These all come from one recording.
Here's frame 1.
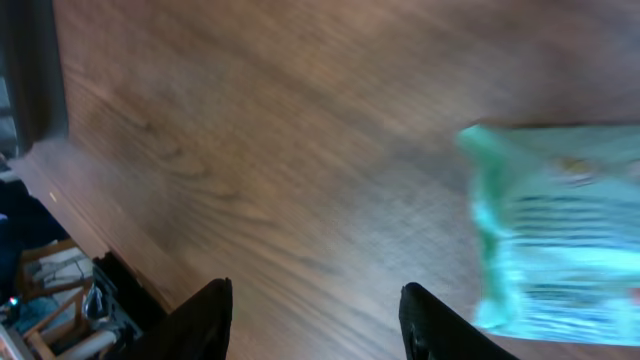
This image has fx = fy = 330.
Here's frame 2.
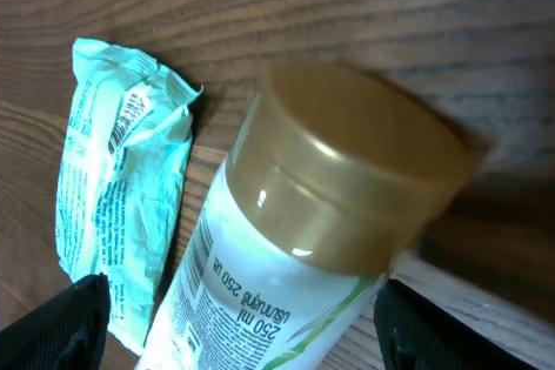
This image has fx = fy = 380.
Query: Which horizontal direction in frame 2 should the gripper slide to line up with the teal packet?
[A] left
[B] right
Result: A
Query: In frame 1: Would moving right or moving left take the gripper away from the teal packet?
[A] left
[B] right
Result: A
